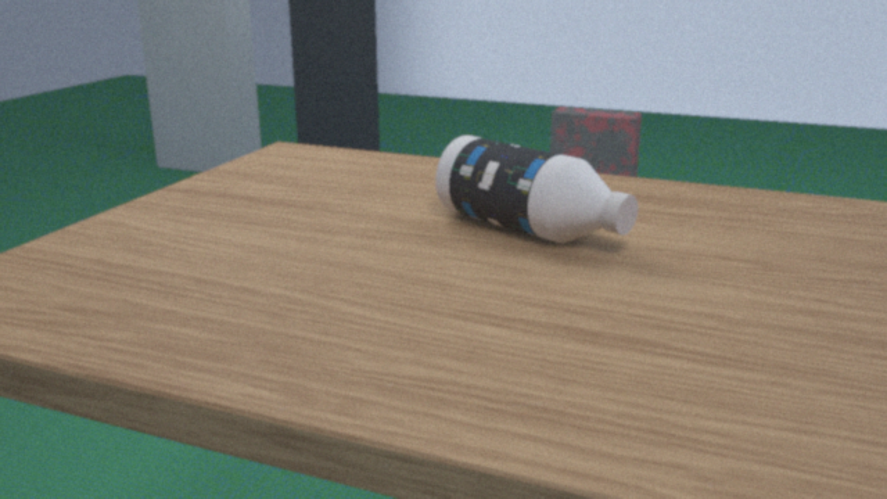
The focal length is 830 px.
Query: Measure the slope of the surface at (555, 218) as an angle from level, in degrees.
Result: 81°
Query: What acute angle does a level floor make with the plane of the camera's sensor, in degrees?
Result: 69°
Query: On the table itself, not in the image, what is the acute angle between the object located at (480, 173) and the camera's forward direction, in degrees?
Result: 47°
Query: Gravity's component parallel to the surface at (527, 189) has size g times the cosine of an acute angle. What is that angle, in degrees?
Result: 22°
